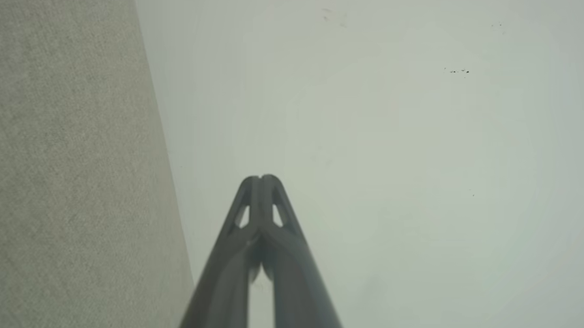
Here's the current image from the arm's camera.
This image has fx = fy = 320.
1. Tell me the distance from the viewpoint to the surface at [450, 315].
Around 97.3 centimeters.
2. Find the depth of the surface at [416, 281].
Around 93.8 centimeters.
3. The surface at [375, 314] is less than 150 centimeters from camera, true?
Yes.
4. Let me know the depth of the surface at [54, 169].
Around 19.1 centimeters.
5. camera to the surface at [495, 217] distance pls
Around 80.7 centimeters.
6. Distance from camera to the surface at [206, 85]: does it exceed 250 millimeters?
Yes.
